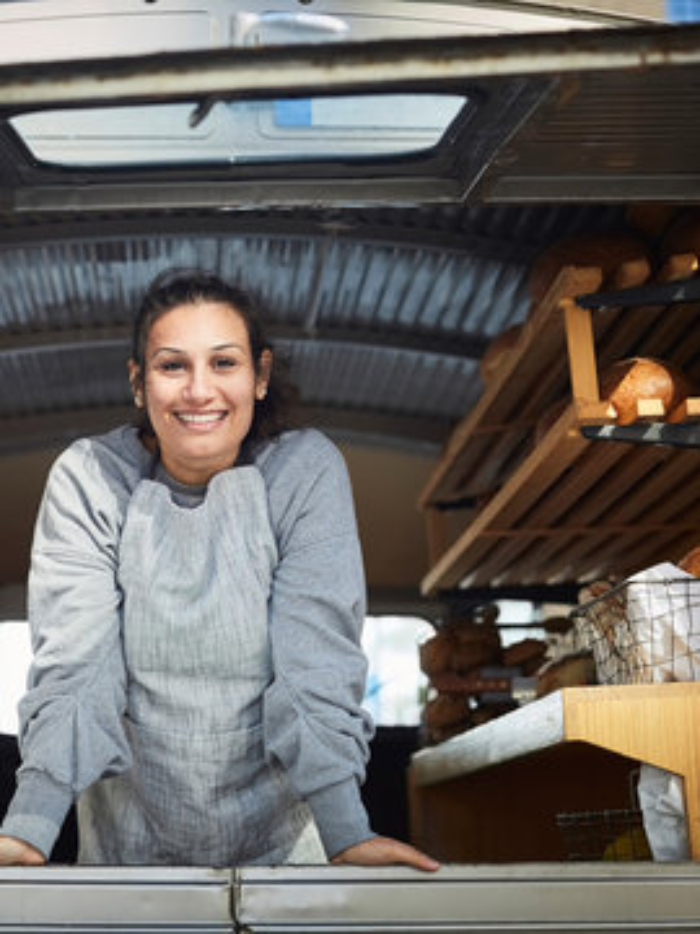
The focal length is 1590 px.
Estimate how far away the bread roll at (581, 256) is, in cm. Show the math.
Edges: (526, 278), (648, 249)
Actual size ≈ 32.8 cm
Size in the image = √((648 − 526)² + (278 − 249)²) = 125 px
Distance from the camera = focal length × actual size / size in the image = 1590 × 32.8 / 125 = 417.2 cm
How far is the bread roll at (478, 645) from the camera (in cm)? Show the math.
Edges: (454, 647), (502, 648)
Actual size ≈ 16.3 cm
Size in the image = √((502 − 454)² + (648 − 647)²) = 48 px
Distance from the camera = focal length × actual size / size in the image = 1590 × 16.3 / 48 = 539.9 cm
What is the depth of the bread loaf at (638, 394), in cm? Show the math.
Edges: (600, 389), (687, 390)
Actual size ≈ 21.0 cm
Size in the image = √((687 − 600)² + (390 − 389)²) = 87 px
Distance from the camera = focal length × actual size / size in the image = 1590 × 21.0 / 87 = 383.8 cm
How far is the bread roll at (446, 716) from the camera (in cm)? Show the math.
Edges: (421, 713), (471, 713)
Actual size ≈ 16.7 cm
Size in the image = 471 − 421 = 50 px
Distance from the camera = focal length × actual size / size in the image = 1590 × 16.7 / 50 = 531.1 cm
